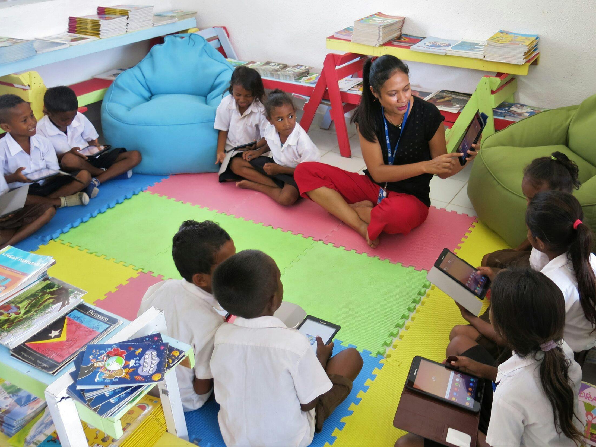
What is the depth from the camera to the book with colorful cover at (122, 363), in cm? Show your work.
Opposite edges: (80, 367), (165, 362)
True size parallel to the image plane ≈ 18.9 cm
Apparent size = sqrt((165 - 80)^2 + (367 - 362)^2) = 85 px
Focal length ≈ 500 px
Depth = focal length * true size / apparent size = 500 * 18.9 / 85 = 111.2 cm
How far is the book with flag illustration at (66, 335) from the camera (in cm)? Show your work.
Opposite edges: (11, 355), (120, 322)
True size parallel to the image plane ≈ 27.4 cm
Apparent size = sqrt((120 - 11)^2 + (355 - 322)^2) = 114 px
Depth = focal length * true size / apparent size = 500 * 27.4 / 114 = 120.2 cm
